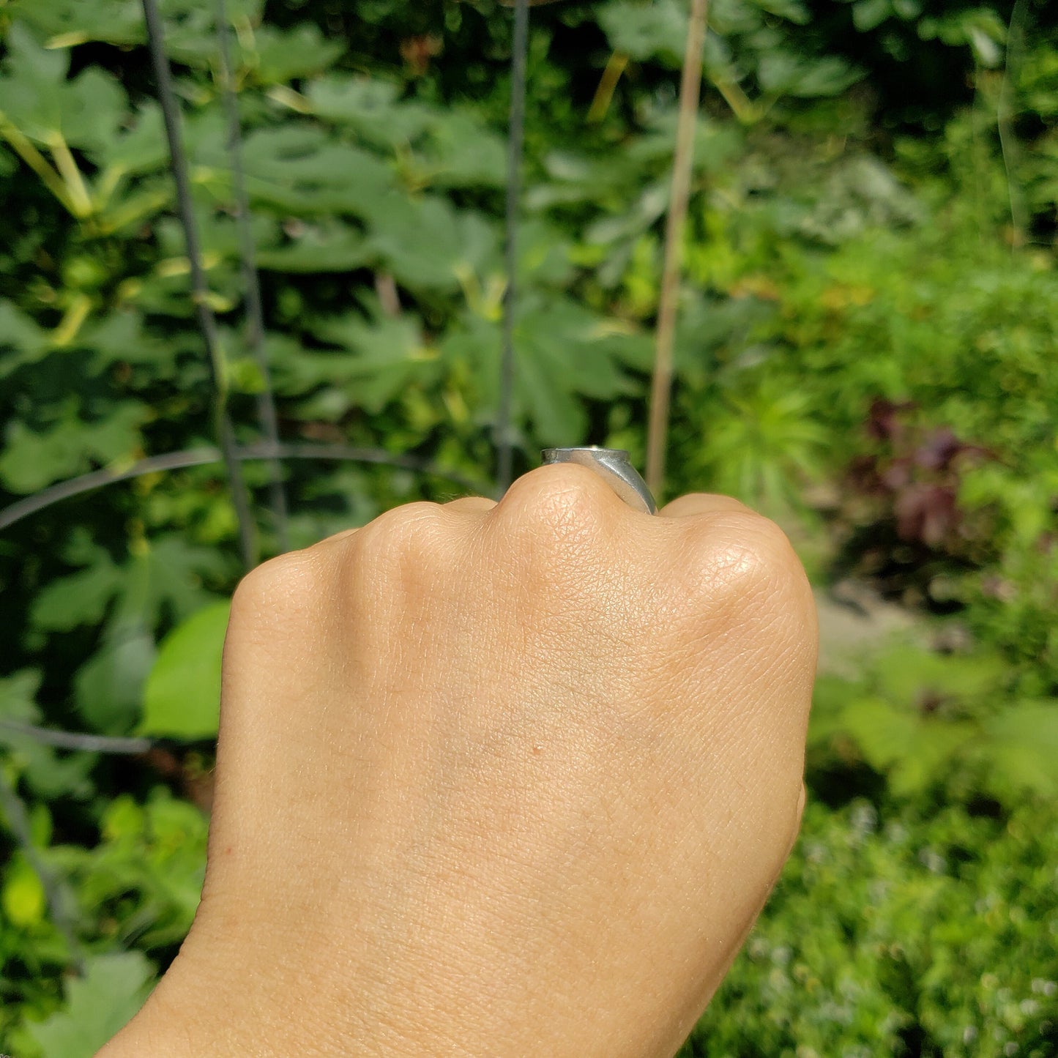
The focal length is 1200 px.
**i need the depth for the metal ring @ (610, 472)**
about 6.5 inches

